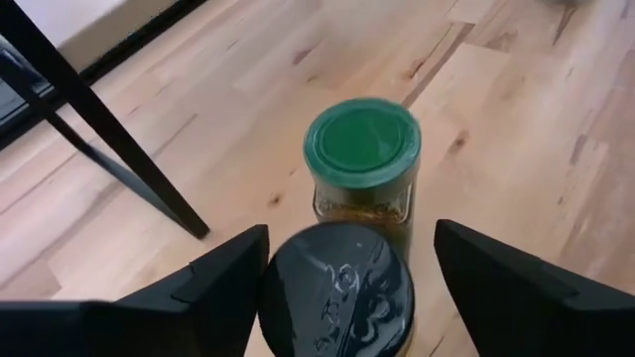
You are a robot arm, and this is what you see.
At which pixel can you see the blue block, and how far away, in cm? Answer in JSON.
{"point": null, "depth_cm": null}
How far do I shift left or right to line up with the dark lid seen at (336, 294) (cm)? Answer in JSON. Count left as positive.
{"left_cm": 0.6}
Locate the green lid with one point. Answer in JSON.
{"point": [363, 160]}
